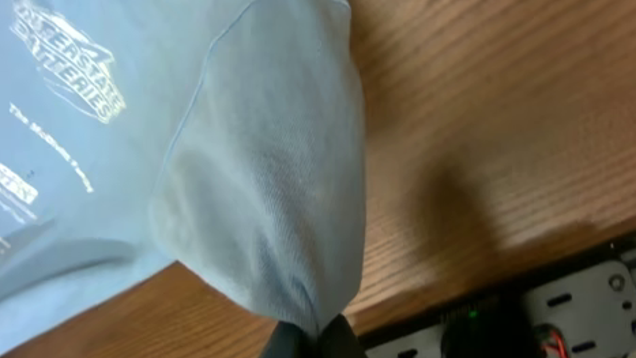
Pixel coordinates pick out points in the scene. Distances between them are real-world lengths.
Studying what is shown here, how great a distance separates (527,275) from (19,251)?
41.7 centimetres

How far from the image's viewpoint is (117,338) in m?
0.409

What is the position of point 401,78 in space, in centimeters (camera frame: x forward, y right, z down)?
(29.2, 5.5, -6.6)

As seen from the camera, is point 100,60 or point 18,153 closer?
point 100,60

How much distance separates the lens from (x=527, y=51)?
0.273 m

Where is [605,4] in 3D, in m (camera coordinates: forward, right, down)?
(0.258, 0.169, -0.102)

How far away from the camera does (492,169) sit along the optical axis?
300 millimetres

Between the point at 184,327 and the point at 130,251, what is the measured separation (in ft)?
0.283

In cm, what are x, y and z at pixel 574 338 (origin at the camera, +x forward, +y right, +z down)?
(31.0, 17.9, 11.2)

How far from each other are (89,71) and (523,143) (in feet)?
1.007

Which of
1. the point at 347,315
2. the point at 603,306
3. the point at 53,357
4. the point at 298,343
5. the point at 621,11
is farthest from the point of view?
the point at 53,357

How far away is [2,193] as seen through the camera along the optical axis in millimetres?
371

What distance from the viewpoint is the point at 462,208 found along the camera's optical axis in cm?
31.3

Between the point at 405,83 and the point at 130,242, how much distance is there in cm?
25.0

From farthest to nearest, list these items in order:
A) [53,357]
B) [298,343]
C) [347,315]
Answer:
[53,357] > [347,315] > [298,343]

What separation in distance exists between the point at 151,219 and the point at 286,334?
0.953ft

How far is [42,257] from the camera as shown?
38.0 cm

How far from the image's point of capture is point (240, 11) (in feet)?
0.876

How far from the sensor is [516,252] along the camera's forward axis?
316 millimetres

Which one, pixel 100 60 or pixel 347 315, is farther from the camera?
pixel 347 315

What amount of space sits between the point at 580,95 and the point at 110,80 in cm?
31.6

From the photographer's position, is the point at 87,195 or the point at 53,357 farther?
the point at 53,357

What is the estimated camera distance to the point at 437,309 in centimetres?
30.9
